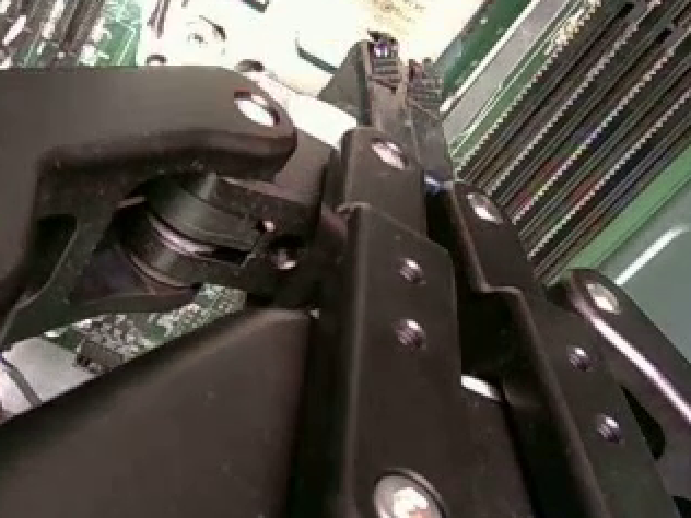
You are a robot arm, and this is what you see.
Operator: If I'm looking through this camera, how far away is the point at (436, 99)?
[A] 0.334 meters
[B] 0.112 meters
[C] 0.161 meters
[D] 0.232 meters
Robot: [C] 0.161 meters
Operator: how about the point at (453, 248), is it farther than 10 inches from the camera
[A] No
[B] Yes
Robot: [A] No
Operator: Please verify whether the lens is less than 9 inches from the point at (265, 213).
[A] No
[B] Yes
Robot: [B] Yes
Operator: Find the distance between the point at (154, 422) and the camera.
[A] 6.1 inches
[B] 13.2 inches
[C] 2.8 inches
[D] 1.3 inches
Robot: [C] 2.8 inches
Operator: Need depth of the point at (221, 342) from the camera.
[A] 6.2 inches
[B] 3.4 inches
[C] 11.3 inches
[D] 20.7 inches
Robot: [B] 3.4 inches
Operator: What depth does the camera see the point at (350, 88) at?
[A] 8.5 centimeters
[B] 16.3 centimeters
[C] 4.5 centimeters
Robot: [B] 16.3 centimeters
